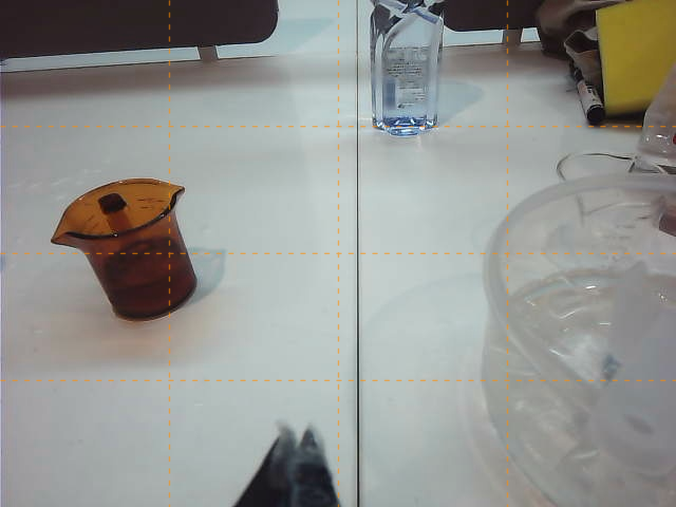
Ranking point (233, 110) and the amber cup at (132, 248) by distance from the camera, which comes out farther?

Point (233, 110).

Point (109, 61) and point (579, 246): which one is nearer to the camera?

Point (579, 246).

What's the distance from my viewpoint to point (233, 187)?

38.8 cm.

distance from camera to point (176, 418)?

22.7 cm.

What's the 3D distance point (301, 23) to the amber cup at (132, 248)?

62.8 cm.

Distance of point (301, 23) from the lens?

76.3 cm.

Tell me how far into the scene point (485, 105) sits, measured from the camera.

48.4 cm.

